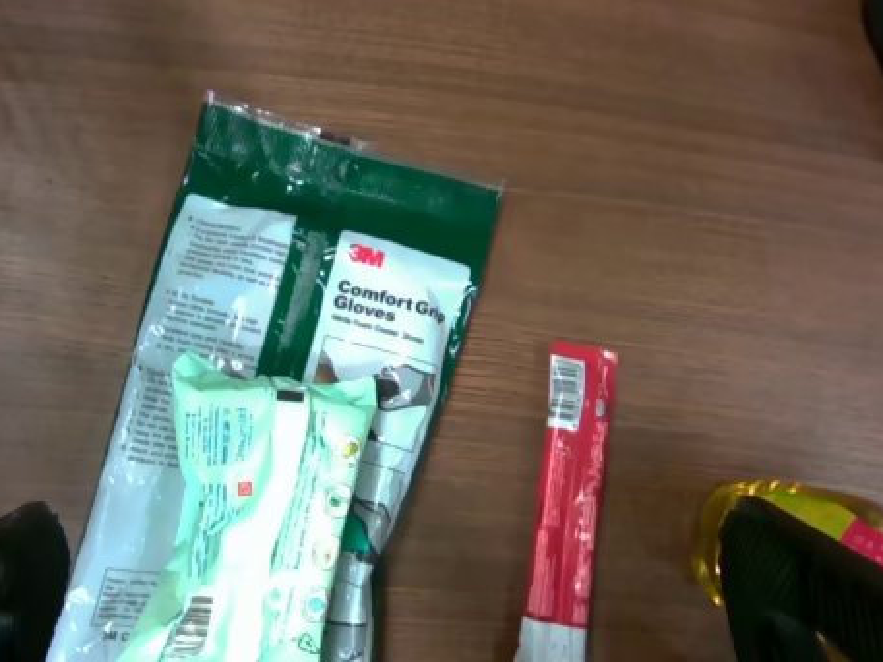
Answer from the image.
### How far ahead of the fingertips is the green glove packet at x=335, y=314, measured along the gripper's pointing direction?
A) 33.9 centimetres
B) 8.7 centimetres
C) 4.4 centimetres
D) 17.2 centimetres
D)

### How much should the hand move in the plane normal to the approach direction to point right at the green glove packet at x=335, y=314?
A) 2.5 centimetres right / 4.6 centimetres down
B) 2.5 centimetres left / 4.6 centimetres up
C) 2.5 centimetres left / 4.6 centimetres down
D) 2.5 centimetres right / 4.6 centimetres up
C)

